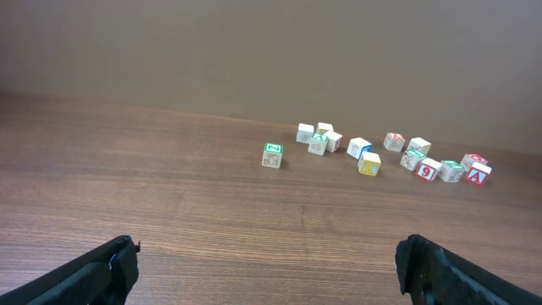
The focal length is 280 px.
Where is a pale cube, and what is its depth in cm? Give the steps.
Location: (273, 149)
Opposite edges: (270, 167), (274, 143)
Size in the image = √((274 - 270)² + (167 - 143)²) = 24 px
Actual size ≈ 4.1 cm
Distance from the camera = focal length · actual size / size in the image = 280 · 4.1 / 24 = 47.8 cm
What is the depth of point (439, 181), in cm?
50.2
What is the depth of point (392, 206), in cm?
41.6
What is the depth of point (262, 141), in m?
0.54
